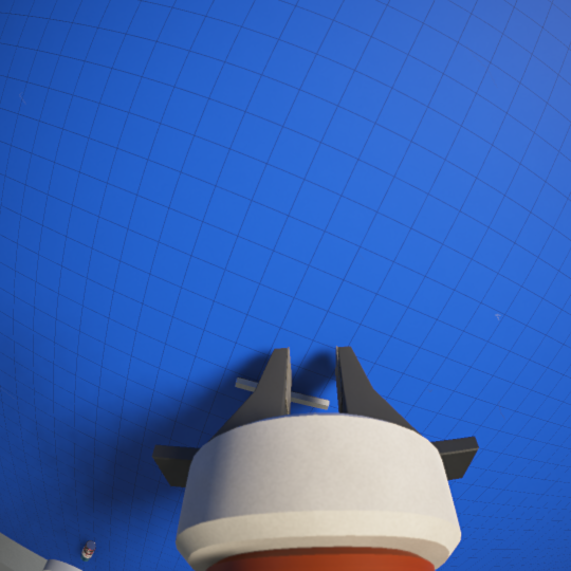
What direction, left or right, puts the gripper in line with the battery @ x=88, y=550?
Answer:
Easy: left.
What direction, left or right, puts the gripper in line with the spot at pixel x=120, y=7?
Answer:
Easy: left.
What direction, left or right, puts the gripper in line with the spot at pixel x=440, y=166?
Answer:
Easy: right.
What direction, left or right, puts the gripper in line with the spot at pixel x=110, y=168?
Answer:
Easy: left.
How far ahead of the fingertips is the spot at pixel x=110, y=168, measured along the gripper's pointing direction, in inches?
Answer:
0.9 in more.
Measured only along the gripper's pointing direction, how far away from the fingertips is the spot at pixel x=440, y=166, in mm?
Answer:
19 mm ahead.
